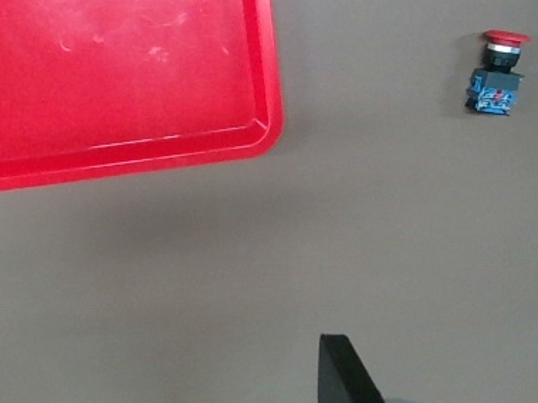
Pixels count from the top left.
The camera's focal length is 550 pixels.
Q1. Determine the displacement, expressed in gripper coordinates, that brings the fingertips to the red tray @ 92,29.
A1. 8.6 centimetres left, 13.4 centimetres up and 37.5 centimetres forward

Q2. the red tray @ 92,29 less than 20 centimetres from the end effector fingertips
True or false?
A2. False

